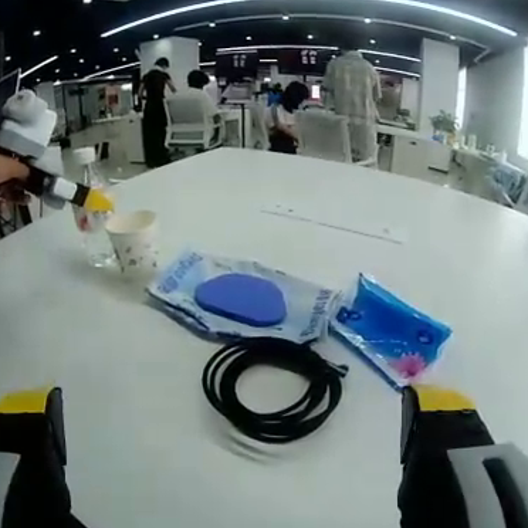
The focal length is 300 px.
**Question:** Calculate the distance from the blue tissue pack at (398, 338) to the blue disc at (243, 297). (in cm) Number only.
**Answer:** 18.2

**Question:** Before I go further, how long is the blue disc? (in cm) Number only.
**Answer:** 10.8

